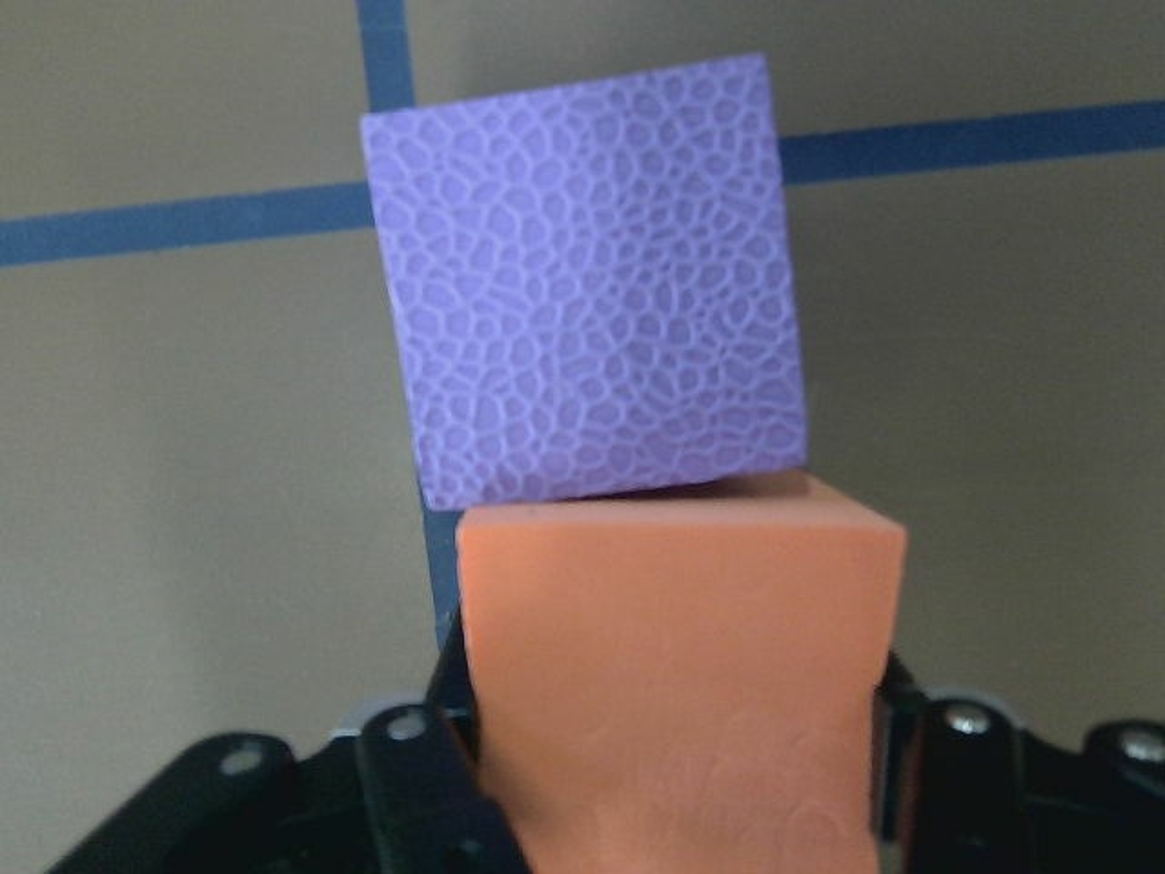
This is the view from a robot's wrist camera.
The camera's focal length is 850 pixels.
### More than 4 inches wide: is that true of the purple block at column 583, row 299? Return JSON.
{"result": false}

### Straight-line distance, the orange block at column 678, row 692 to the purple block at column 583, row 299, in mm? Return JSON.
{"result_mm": 56}

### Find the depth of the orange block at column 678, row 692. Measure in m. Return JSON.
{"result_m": 0.119}

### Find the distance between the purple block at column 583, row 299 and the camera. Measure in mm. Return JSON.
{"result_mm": 118}

